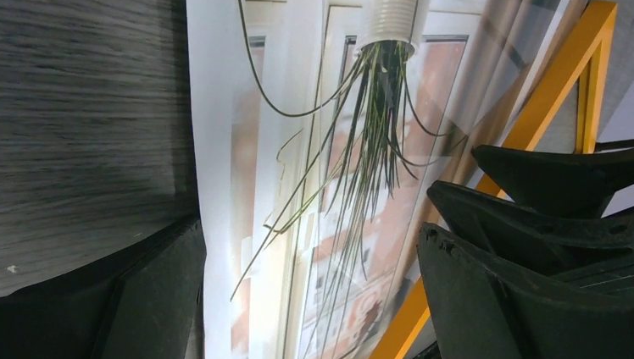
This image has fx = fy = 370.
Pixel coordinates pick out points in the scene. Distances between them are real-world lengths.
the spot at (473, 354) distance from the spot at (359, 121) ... 120 mm.
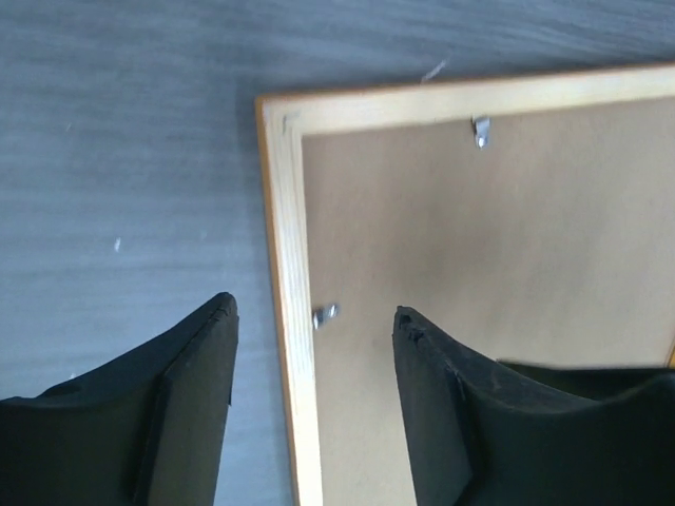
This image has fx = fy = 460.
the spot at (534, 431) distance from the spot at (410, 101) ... 176 mm.
